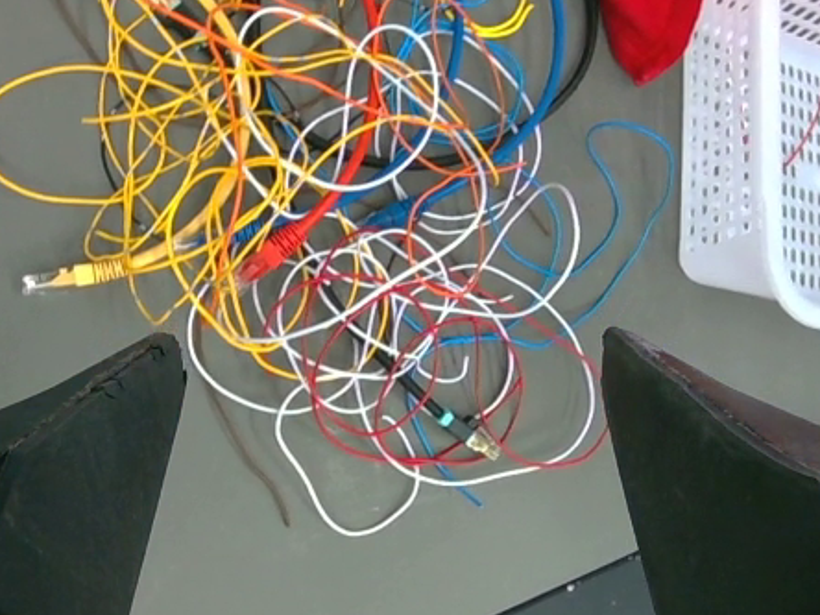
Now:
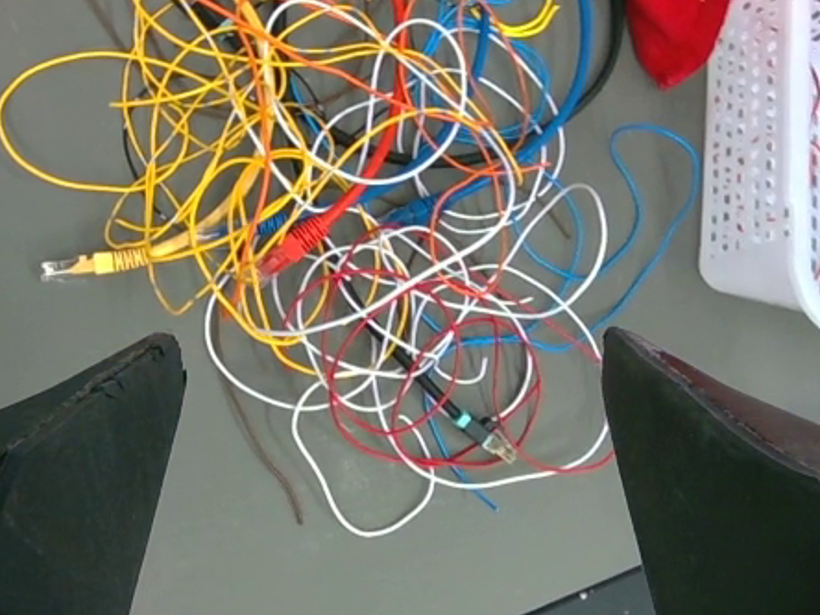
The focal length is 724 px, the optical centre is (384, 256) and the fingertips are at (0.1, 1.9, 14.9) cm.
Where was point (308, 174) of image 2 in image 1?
[284, 180]
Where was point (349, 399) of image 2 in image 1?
[332, 402]
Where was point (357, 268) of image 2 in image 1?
[337, 273]
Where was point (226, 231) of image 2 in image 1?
[204, 240]
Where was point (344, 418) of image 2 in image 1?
[327, 420]
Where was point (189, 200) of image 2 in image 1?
[166, 210]
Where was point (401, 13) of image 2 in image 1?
[374, 19]
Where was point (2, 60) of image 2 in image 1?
out of view
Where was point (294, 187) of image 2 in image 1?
[270, 194]
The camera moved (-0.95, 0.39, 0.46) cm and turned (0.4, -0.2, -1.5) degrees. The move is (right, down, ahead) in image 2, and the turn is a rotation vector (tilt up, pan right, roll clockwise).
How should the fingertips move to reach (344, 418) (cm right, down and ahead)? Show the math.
Match in image 1: (327, 420)
Lens distortion: small
Corrected for the turn = (327, 420) rotated by (-0.4, 0.2, 1.5) degrees = (325, 424)
Parallax in x = 325 - 344 = -19 px
Pixels from centre = 325 - 384 = -59 px
Depth = (focal length * move right - pixels from centre * move ahead) / parallax = (724 * (-0.95) - (-59) * 0.46) / (-19) = (-687.8 - (-27.14)) / (-19) = -660.66 / (-19) = 34.8 cm
Right of the camera = (x - centre x) * depth / focal length = (344 - 384) * 34.8 / 724 = -1.9 cm
Down from the camera = (y - centre y) * depth / focal length = (418 - 256) * 34.8 / 724 = 7.8 cm
Offset = (right, down, depth) - fingertips = (-1.9, 7.8, 34.8) - (0.1, 1.9, 14.9) = (-2.0, 5.9, 19.9) cm
Is that point where the fingertips would close? no
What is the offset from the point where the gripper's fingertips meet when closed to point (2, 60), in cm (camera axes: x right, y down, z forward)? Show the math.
Match in image 1: out of view, so can't triangulate
Depth: about 31.5 cm
Right of the camera: about -16.8 cm
Down from the camera: about -8.6 cm
Offset = (right, down, depth) - fingertips = (-16.8, -8.6, 31.5) - (0.1, 1.9, 14.9) = (-16.9, -10.5, 16.6) cm
Is that point where the fingertips would close? no
